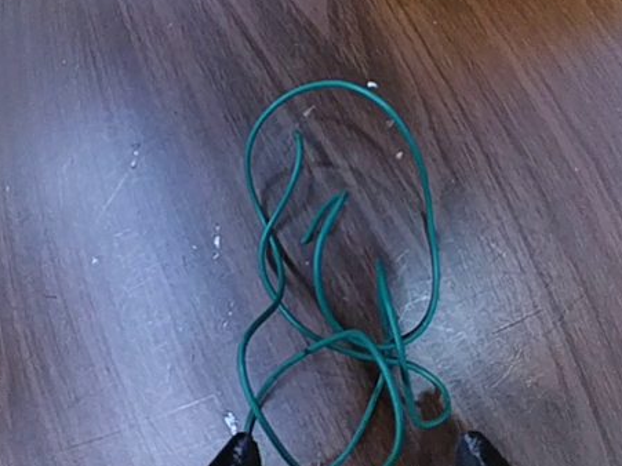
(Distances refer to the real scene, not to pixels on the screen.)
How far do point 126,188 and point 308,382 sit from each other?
0.311ft

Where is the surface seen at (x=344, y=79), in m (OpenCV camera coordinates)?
(0.011, -0.054, 0.158)

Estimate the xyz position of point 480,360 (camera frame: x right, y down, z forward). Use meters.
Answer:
(0.052, 0.040, 0.135)

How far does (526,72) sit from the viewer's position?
14.7cm

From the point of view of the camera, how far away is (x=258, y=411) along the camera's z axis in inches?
5.64

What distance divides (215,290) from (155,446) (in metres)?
0.061

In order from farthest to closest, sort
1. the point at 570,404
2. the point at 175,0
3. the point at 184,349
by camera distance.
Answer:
the point at 175,0, the point at 184,349, the point at 570,404

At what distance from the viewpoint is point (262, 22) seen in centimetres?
16.7

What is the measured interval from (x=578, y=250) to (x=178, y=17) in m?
0.176

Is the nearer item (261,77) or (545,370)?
(545,370)

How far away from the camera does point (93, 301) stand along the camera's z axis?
0.160 metres

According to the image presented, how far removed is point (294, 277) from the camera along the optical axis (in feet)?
0.490

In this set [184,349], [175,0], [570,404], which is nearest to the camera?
[570,404]

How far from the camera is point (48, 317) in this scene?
0.162 meters

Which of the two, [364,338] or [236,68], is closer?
[364,338]

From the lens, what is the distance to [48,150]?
17.5 cm

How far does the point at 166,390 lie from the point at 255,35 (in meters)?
0.133

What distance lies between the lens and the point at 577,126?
14.1 centimetres

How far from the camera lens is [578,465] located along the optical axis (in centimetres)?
12.3

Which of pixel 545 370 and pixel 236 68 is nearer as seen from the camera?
pixel 545 370

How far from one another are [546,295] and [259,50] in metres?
0.133

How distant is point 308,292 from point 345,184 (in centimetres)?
3.7

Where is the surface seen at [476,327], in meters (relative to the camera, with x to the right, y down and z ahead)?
(0.051, 0.030, 0.137)
